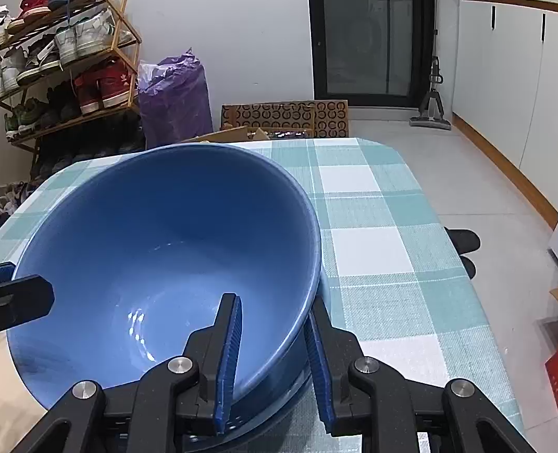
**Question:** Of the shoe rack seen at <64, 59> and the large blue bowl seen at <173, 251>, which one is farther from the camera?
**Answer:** the shoe rack

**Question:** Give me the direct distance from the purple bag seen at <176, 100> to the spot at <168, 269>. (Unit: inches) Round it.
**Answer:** 33 in

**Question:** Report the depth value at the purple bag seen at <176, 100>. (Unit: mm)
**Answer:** 903 mm

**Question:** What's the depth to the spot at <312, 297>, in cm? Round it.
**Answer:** 11 cm

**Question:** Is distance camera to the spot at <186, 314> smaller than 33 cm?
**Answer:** yes

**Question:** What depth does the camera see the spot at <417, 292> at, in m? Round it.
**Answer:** 0.27 m

